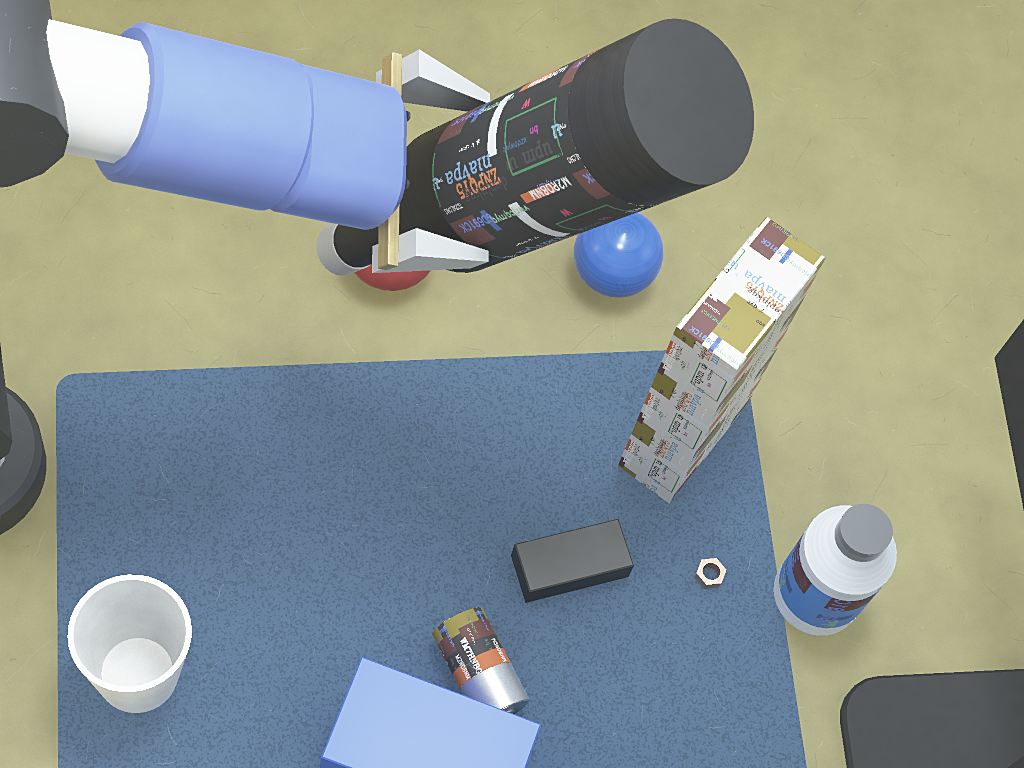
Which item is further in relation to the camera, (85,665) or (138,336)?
(138,336)

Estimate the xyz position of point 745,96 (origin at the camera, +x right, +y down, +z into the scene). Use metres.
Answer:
(0.106, -0.130, 0.941)

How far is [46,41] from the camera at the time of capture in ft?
2.874

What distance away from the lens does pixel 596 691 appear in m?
1.216

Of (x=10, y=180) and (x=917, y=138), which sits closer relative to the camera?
(x=10, y=180)

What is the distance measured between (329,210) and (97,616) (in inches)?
12.22

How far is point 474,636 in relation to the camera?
1.187 metres

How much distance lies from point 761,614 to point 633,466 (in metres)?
0.117

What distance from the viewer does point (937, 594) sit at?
1.267 m

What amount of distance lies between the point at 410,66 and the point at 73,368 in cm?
36.8

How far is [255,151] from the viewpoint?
92.6 centimetres

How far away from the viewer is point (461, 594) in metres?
1.231

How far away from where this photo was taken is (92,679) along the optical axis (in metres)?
1.106

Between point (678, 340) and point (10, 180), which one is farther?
point (678, 340)

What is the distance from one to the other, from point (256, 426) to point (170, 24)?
0.968 ft

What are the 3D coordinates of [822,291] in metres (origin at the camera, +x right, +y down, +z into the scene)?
(0.201, -0.060, 1.345)

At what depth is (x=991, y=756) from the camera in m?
1.218
